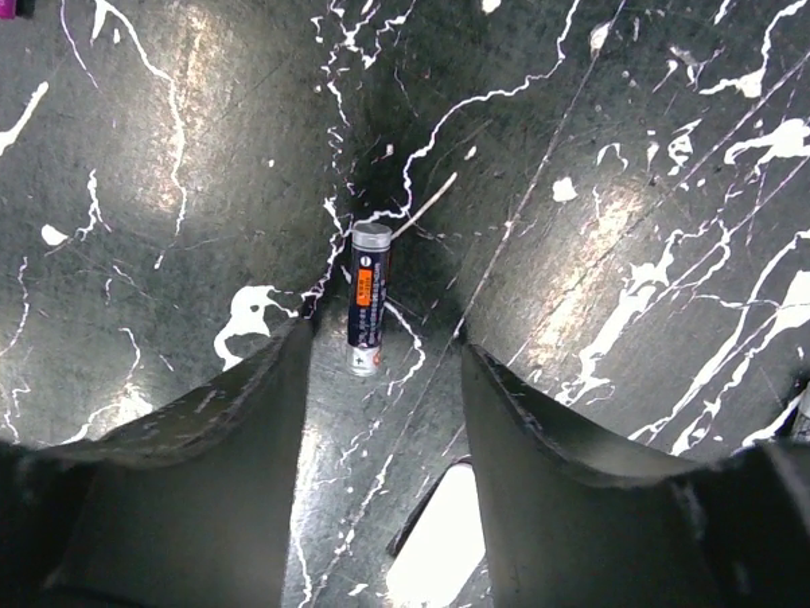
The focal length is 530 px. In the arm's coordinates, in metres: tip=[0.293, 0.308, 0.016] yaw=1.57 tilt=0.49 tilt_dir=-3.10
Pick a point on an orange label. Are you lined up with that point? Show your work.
Orange label: at (366, 277)
Spot straight below the gripper: (385, 359)
Offset right in the image ≈ -0.005 m
Offset up in the image ≈ 0.026 m
Image right, in the arm's axes = (cos(yaw), sin(yaw)) = (cos(1.57), sin(1.57)) = (0.001, 1.000)
Image up, in the arm's axes = (-sin(yaw), cos(yaw)) = (-1.000, 0.001)
Move = offset right × image right + offset up × image up = -0.005 × (0.001, 1.000) + 0.026 × (-1.000, 0.001) = (-0.026, -0.005) m
Target = tip + move = (0.293, 0.308) + (-0.026, -0.005) = (0.267, 0.303) m
Length of the move = √((-0.026)² + (-0.005)²) = 0.026 m
Lined up (within 0.02 m)? 0.026 ≥ 0.02, so no
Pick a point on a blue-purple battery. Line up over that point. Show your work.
Blue-purple battery: at (373, 238)
Spot straight below the gripper: (385, 359)
Offset right in the image ≈ -0.003 m
Offset up in the image ≈ 0.036 m
Image right, in the arm's axes = (cos(yaw), sin(yaw)) = (cos(1.57), sin(1.57)) = (0.001, 1.000)
Image up, in the arm's axes = (-sin(yaw), cos(yaw)) = (-1.000, 0.001)
Move = offset right × image right + offset up × image up = -0.003 × (0.001, 1.000) + 0.036 × (-1.000, 0.001) = (-0.036, -0.003) m
Target = tip + move = (0.293, 0.308) + (-0.036, -0.003) = (0.257, 0.305) m
Length of the move = √((-0.036)² + (-0.003)²) = 0.036 m
Lined up before moving (within 0.02 m)? 0.036 ≥ 0.02, so no
